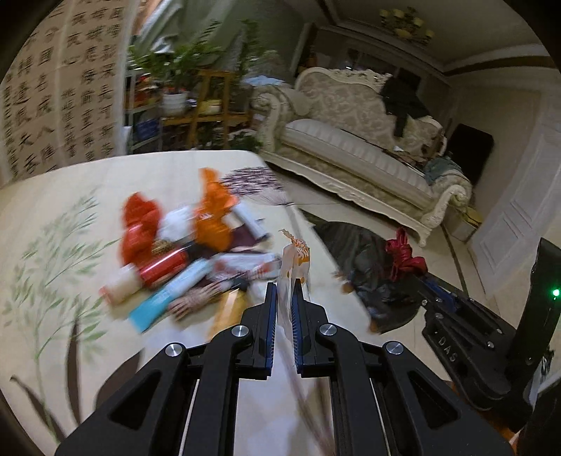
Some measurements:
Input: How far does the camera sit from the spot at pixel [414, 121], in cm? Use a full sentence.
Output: Measured from the camera, the spot at pixel [414, 121] is 158.6 centimeters away.
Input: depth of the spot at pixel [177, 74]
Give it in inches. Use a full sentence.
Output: The distance from the camera to the spot at pixel [177, 74] is 33.0 inches.
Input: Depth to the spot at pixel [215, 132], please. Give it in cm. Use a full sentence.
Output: From the lens, the spot at pixel [215, 132] is about 122.4 centimeters away.
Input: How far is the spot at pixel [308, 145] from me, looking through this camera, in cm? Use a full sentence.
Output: The estimated depth of the spot at pixel [308, 145] from the camera is 144.5 centimeters.
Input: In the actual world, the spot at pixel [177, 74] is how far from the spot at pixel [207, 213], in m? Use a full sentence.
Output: Measured in 3D, the distance from the spot at pixel [177, 74] to the spot at pixel [207, 213] is 1.189 meters.
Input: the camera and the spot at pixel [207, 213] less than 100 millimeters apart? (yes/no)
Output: No
